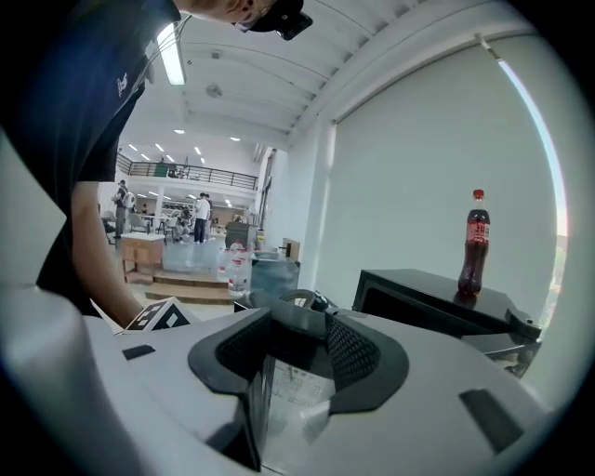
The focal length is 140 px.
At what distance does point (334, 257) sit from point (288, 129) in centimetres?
233.6

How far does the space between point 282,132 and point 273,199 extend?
1.36 m

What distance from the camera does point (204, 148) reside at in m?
4.29

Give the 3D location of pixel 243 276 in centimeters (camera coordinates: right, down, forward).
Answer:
(-75.5, 50.0, 181.3)

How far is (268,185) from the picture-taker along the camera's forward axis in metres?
5.00

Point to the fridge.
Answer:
[438,302]

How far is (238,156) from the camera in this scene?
490.4 centimetres

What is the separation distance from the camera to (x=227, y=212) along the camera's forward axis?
5.10 m

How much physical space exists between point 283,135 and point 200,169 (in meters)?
4.18

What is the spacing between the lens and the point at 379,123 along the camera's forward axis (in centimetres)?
85.1

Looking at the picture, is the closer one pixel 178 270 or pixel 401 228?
pixel 401 228

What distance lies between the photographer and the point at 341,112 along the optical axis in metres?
1.23

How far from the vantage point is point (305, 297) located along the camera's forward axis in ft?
3.69

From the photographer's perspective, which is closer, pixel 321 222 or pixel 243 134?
pixel 321 222

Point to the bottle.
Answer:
[475,244]

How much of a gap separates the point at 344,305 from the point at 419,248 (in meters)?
0.75

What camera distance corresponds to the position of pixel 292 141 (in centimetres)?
216.7

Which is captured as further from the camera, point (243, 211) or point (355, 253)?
point (243, 211)

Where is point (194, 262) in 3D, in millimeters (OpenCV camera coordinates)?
(-1891, 412, 2209)
